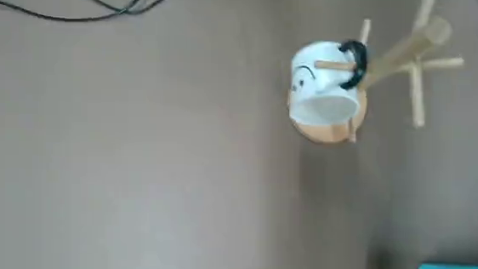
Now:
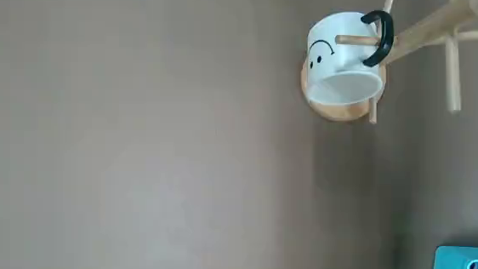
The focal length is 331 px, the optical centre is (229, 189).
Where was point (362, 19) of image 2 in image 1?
[339, 48]
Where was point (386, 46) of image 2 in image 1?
[360, 71]
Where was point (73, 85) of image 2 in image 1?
[69, 105]
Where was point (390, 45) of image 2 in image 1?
[364, 71]
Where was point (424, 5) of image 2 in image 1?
[398, 38]
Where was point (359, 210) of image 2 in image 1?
[343, 228]
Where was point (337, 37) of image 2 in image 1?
[316, 62]
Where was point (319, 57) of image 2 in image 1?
[301, 81]
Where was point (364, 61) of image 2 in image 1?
[341, 85]
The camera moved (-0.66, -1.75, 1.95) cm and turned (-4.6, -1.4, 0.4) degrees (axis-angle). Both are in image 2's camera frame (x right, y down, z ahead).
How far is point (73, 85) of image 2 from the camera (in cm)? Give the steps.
Same point in image 1: (69, 105)
Lens distortion: small
Corrected for the turn = (69, 105) rotated by (4.6, 1.4, -0.4) degrees = (75, 78)
Disparity in y = 78 - 85 = -7 px, too small to triangulate
Depth by eye ≈ 60.0 cm
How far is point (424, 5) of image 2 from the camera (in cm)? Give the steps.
Same point in image 1: (398, 38)
Lens distortion: small
Corrected for the turn = (398, 38) rotated by (4.6, 1.4, -0.4) degrees = (414, 1)
Disparity in x = 414 - 424 = -10 px
Pixels from centre = 414 - 229 = 185 px
Depth = (focal length * move right - pixels from centre * move ahead) / disparity = (331 * (-0.66) - 185 * 1.95) / (-10) = (-218.46 - 360.75) / (-10) = -579.21 / (-10) = 57.9 cm
